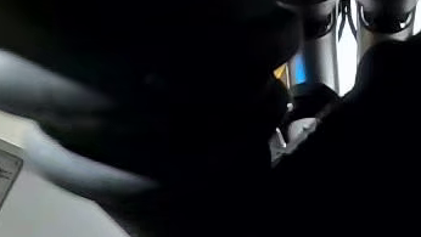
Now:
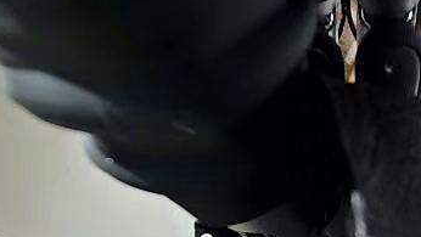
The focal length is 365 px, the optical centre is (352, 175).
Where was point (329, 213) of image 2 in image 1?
on the gripper
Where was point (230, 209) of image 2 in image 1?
on the gripper
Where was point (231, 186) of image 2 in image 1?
on the gripper
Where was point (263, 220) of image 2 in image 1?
on the gripper
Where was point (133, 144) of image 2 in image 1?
on the gripper
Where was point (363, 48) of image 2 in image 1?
on the gripper
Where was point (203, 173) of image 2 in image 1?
on the gripper
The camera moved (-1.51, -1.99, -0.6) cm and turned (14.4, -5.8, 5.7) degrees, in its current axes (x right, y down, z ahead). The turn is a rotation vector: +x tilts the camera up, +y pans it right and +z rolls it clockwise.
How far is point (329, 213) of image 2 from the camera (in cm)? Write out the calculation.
Same point in image 1: it moves with the camera, so can't triangulate
Depth by eye ≈ 8.4 cm
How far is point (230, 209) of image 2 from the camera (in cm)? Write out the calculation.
Same point in image 1: it moves with the camera, so can't triangulate
Depth by eye ≈ 7.5 cm
